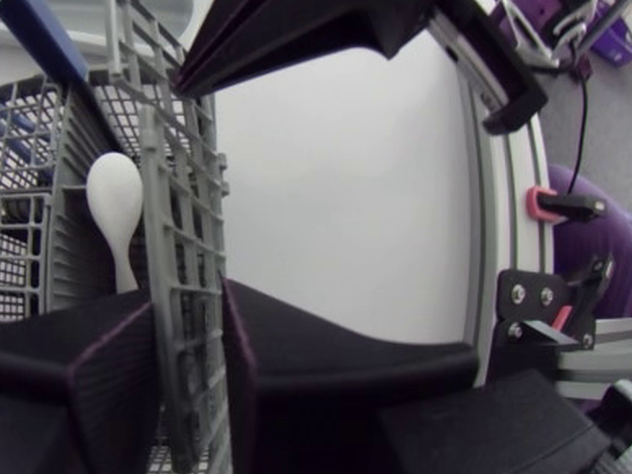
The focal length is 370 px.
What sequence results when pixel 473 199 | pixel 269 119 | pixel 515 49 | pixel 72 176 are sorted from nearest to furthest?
pixel 515 49 → pixel 72 176 → pixel 269 119 → pixel 473 199

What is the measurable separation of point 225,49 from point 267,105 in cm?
19.7

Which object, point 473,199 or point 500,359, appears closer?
point 500,359

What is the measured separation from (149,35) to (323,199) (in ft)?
0.640

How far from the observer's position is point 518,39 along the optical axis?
264mm

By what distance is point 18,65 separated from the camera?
9.53 inches

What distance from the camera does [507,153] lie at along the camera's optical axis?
306 mm

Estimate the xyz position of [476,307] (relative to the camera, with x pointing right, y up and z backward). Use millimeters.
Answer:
(139, -61, -292)

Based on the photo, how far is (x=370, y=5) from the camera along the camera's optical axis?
0.096m

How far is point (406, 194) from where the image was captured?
1.018 ft

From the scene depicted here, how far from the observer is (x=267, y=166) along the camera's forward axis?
0.933ft

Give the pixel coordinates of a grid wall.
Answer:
(188, 251)

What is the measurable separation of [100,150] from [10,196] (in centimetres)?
6.7

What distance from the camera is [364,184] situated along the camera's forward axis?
0.990 ft

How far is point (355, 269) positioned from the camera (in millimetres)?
286

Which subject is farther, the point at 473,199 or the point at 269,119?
the point at 473,199

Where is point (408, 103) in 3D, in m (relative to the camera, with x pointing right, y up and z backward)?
(0.093, 0.122, -0.331)

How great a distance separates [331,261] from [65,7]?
0.363 metres

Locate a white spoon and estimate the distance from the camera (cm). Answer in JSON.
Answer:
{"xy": [114, 204], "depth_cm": 15.0}
